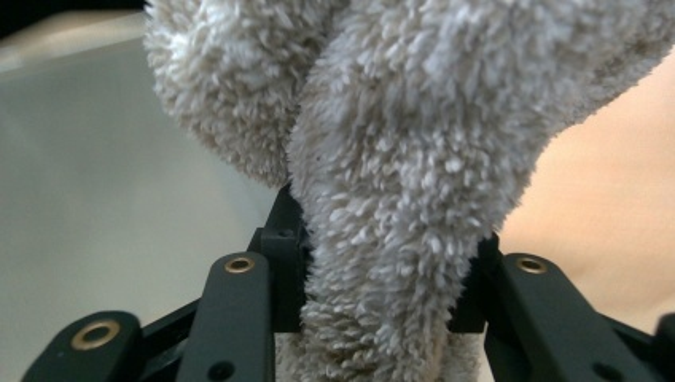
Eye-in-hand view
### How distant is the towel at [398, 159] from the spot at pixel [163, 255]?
Around 17.9 cm

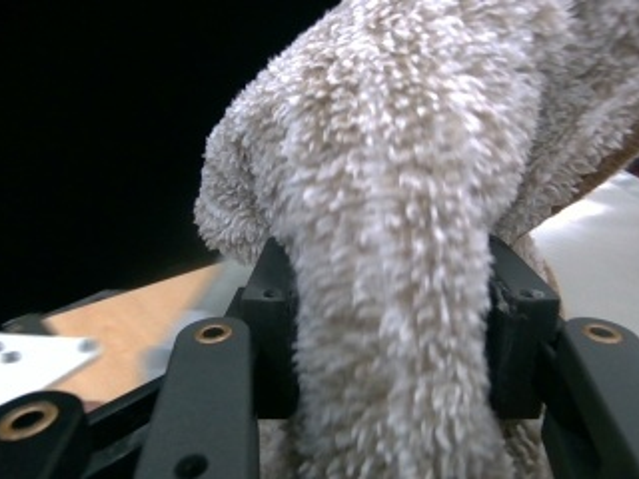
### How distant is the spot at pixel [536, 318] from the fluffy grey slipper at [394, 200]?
Around 3.1 cm

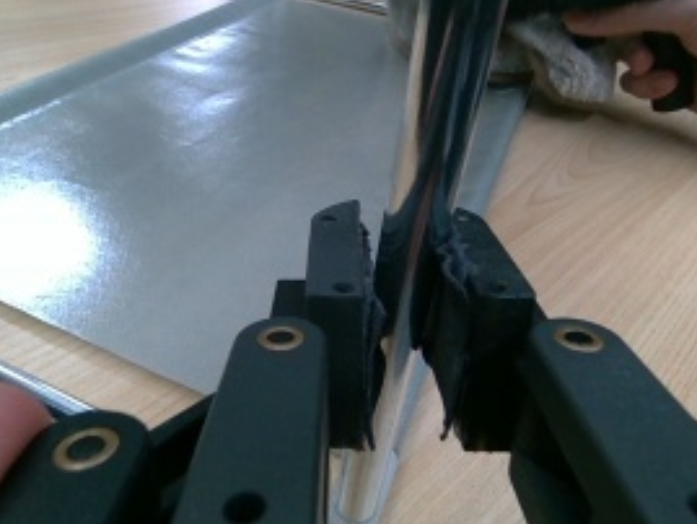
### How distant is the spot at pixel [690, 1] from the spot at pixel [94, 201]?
Around 33.0 cm

